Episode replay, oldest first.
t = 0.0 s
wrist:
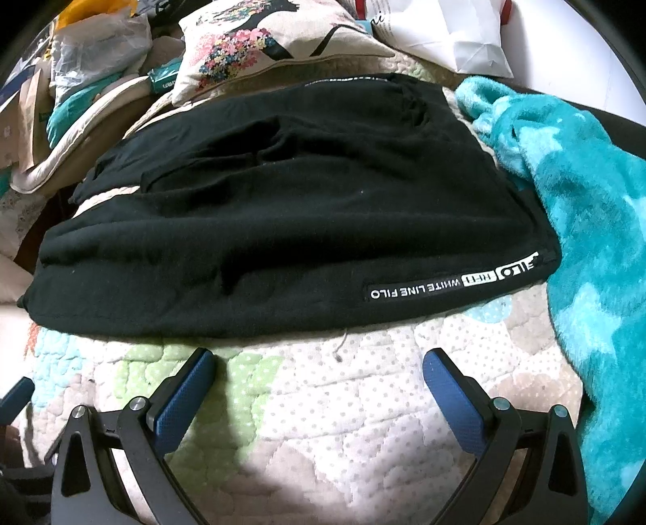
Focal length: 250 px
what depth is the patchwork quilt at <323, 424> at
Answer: around 9.2 cm
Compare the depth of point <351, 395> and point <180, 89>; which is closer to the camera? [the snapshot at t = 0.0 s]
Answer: point <351, 395>
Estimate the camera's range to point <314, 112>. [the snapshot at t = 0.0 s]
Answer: around 22.5 cm
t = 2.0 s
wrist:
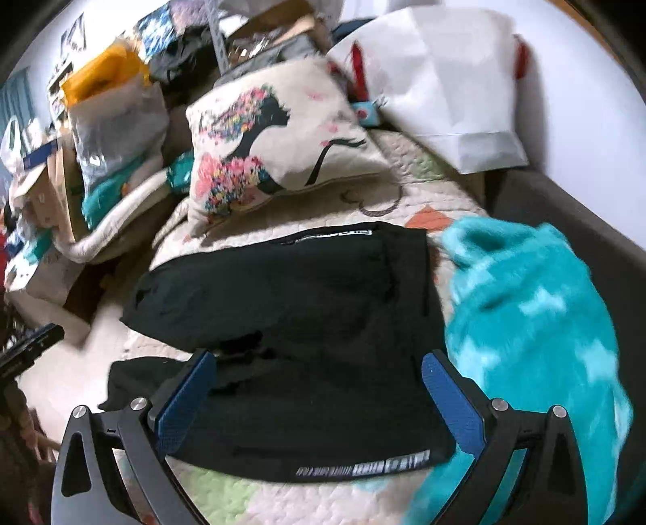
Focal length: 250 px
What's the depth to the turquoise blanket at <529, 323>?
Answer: around 16.1 cm
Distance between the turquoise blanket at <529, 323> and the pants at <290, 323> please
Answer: around 25.8 cm
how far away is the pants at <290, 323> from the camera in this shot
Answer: around 29.1 cm
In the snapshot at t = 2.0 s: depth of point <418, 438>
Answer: around 19.7 cm
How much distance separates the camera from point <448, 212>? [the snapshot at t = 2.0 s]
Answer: around 38.0 cm
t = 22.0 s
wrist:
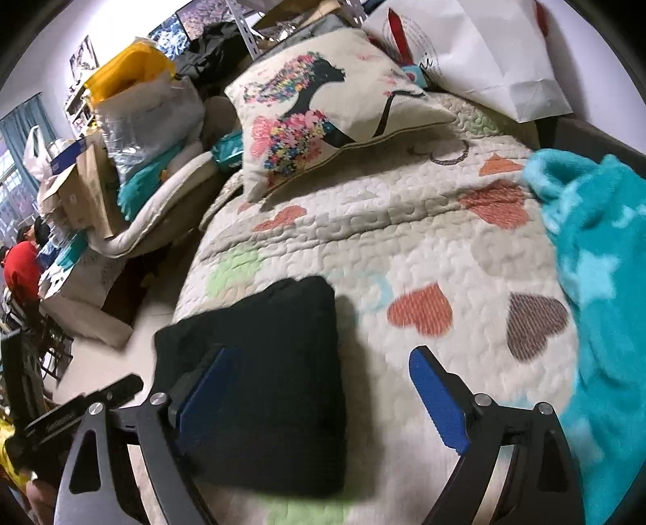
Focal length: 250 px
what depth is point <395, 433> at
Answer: around 16.5 cm
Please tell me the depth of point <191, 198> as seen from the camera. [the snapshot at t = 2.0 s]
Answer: around 41.6 cm
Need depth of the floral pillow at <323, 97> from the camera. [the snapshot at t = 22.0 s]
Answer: around 32.5 cm
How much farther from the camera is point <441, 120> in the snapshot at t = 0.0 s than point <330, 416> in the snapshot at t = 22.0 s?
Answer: 5.2 cm
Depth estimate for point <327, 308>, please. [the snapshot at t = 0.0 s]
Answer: around 11.6 cm
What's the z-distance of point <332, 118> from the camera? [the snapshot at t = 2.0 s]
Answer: around 37.4 cm
